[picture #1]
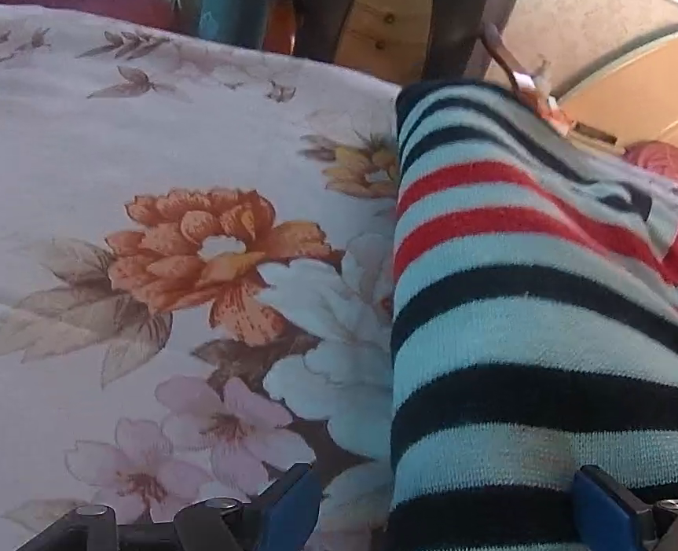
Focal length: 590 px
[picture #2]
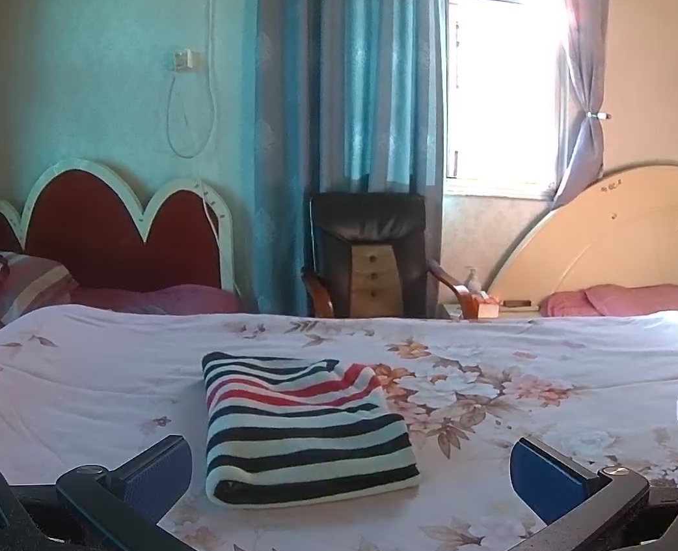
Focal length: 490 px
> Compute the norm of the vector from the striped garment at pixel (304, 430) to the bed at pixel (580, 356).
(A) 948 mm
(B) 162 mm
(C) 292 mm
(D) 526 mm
(D) 526 mm
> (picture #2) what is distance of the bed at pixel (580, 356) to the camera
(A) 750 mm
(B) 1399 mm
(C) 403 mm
(A) 750 mm
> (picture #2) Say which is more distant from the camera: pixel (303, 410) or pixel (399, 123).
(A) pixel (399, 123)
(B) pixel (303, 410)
(A) pixel (399, 123)
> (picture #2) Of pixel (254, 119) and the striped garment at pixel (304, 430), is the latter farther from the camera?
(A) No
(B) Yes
(A) No
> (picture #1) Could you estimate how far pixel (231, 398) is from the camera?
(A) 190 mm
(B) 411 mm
(A) 190 mm
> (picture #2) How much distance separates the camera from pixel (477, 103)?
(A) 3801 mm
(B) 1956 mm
(B) 1956 mm
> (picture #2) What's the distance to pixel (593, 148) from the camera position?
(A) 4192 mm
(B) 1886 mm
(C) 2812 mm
(B) 1886 mm
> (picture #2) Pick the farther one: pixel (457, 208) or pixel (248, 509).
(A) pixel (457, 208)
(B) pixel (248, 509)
(A) pixel (457, 208)
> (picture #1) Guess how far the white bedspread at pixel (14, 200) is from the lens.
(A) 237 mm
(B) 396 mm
(A) 237 mm
